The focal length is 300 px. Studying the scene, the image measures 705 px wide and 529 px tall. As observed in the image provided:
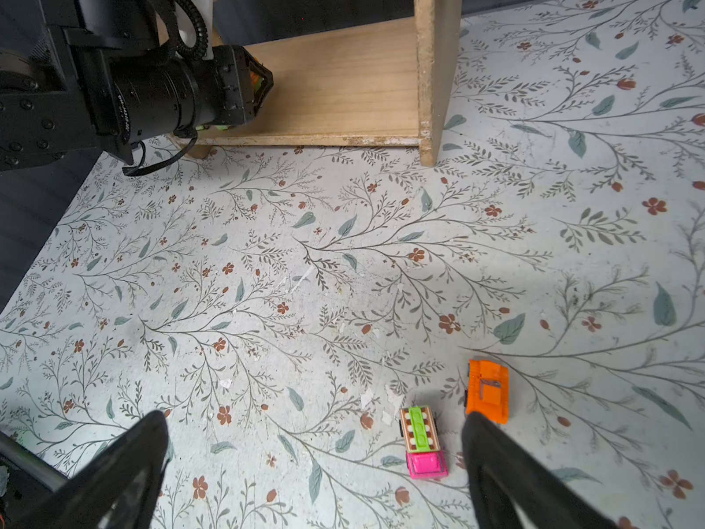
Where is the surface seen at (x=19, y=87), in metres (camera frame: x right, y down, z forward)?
(-0.210, -0.105, 0.158)

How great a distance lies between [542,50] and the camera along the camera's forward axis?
413 mm

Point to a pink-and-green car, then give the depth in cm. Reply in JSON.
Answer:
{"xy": [422, 442], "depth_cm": 23.8}

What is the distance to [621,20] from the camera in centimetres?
40.1

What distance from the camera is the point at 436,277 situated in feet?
1.055

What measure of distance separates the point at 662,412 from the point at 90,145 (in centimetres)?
45.5

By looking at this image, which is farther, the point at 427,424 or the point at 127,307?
the point at 127,307

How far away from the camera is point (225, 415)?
1.011 ft

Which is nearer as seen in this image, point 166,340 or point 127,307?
point 166,340

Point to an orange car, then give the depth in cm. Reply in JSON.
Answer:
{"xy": [486, 389], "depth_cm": 24.3}

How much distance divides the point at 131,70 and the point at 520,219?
374 mm

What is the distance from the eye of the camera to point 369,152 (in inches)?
16.21

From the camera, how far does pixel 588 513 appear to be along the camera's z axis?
0.224 feet

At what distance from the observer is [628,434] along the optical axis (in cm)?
24.6

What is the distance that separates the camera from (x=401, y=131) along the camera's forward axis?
324mm

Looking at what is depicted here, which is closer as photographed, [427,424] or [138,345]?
[427,424]

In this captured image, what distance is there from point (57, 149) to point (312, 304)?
0.831 ft

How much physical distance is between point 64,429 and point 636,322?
620 mm

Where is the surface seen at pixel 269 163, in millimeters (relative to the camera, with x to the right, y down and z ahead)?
(-134, -148, 449)
